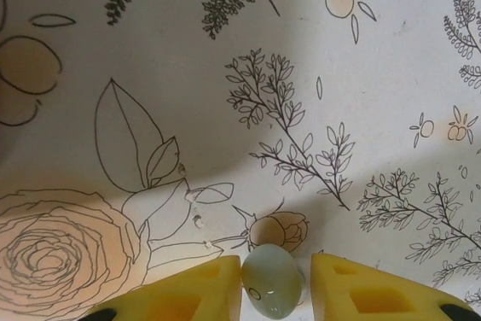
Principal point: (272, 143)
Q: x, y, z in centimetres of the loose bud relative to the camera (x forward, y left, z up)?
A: [8.7, 0.1, -3.7]
